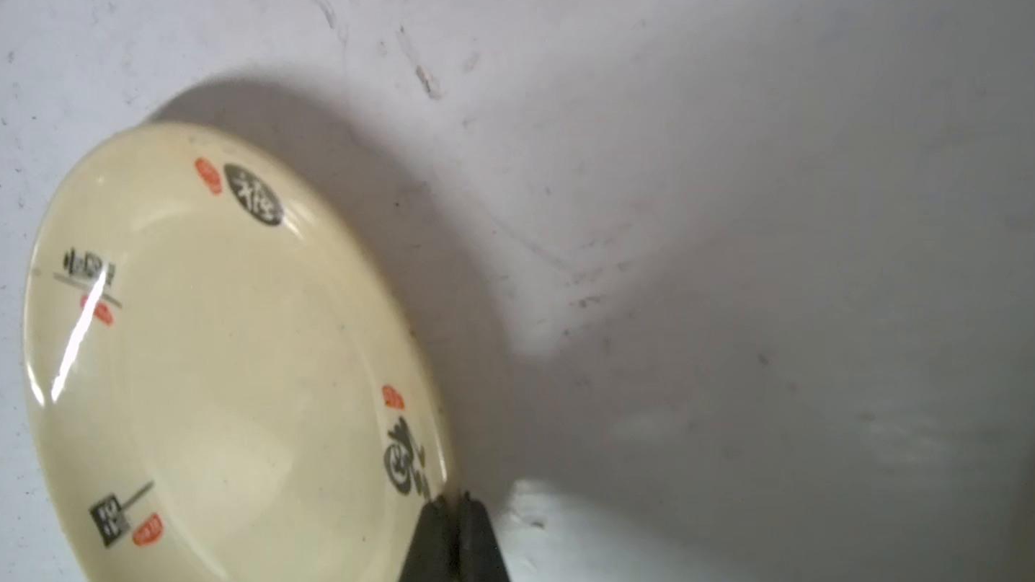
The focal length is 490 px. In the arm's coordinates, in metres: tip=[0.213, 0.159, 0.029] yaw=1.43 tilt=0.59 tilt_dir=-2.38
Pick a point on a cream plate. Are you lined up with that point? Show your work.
Cream plate: at (242, 440)
Spot straight below the gripper: (487, 475)
Gap right in the picture: about -0.062 m
Gap up in the picture: about 0.000 m
Picture right, in the arm's axes = (cos(yaw), sin(yaw)) = (cos(1.43), sin(1.43)) = (0.140, 0.990)
Picture up, in the arm's axes = (-sin(yaw), cos(yaw)) = (-0.990, 0.140)
Move = gap right * picture right + gap up * picture up = -0.062 * (0.140, 0.990) + 0.000 * (-0.990, 0.140) = (-0.009, -0.061) m
Target = tip + move = (0.213, 0.159) + (-0.009, -0.061) = (0.204, 0.098) m
Distance to move = sqrt((-0.009)^2 + (-0.061)^2) = 0.062 m
Lined up (within 0.02 m)? 0.062 >= 0.02, so no
